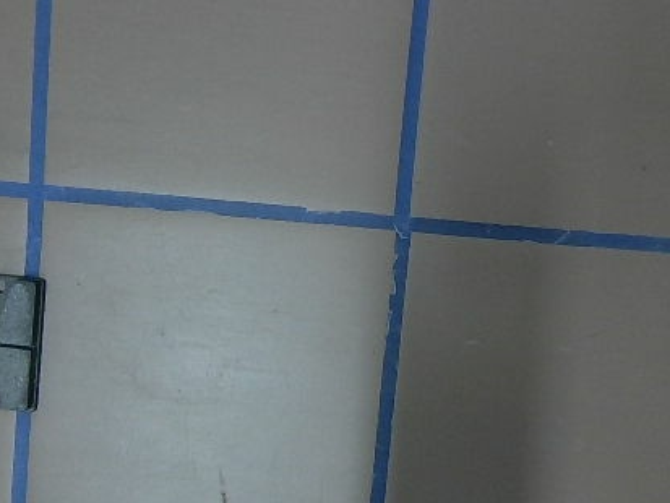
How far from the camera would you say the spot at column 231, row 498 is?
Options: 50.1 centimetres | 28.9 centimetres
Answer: 50.1 centimetres
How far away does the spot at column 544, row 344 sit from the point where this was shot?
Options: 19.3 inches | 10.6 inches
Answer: 19.3 inches
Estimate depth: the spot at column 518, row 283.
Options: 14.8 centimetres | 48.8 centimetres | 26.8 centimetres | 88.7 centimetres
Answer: 48.8 centimetres
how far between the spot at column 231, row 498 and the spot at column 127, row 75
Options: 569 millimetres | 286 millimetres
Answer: 286 millimetres
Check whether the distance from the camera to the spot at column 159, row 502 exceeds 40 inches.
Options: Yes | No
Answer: No
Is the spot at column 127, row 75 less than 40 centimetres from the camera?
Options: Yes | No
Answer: No
